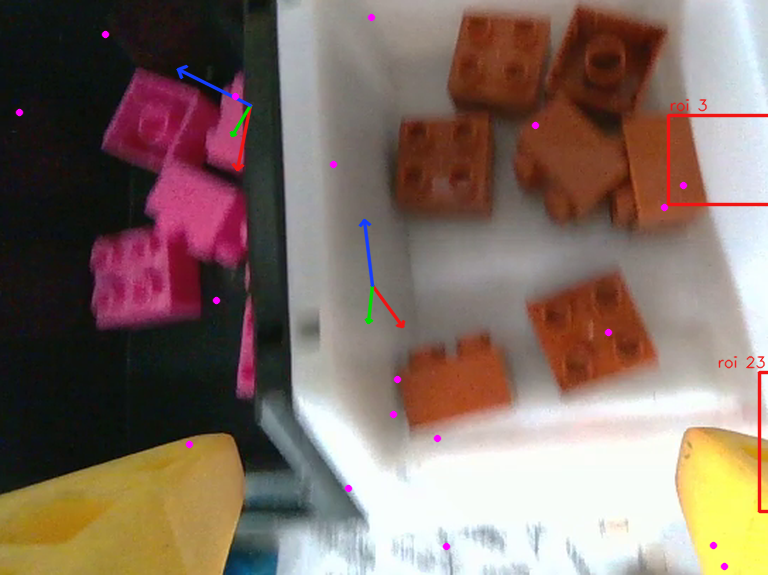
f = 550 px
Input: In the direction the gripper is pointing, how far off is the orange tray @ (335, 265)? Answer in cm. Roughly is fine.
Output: The approach-axis offset between the TCP and the orange tray @ (335, 265) is 5 cm.
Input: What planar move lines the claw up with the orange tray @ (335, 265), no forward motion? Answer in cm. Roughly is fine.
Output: To center the orange tray @ (335, 265) on the tool axis, the gripper moves 3 cm left and 1 cm up.
